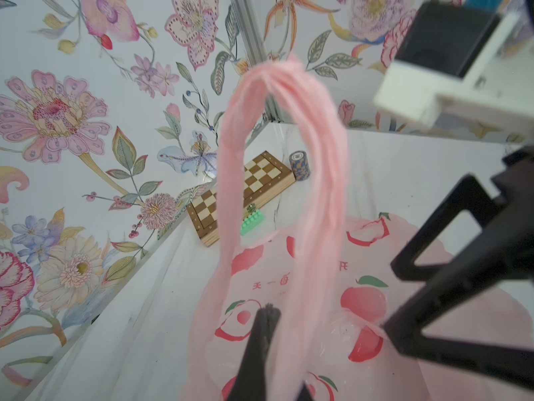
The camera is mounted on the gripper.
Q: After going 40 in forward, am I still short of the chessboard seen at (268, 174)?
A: No.
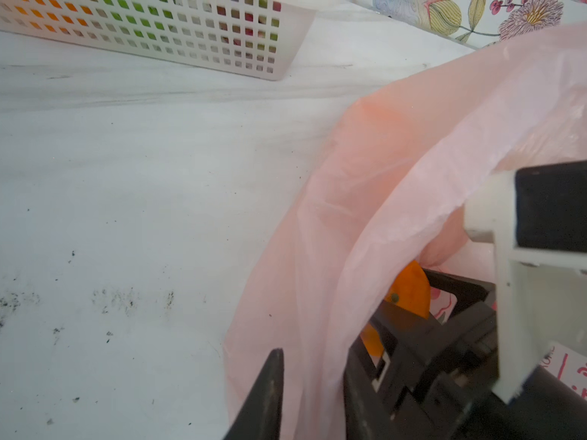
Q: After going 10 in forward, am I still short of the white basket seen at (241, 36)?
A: No.
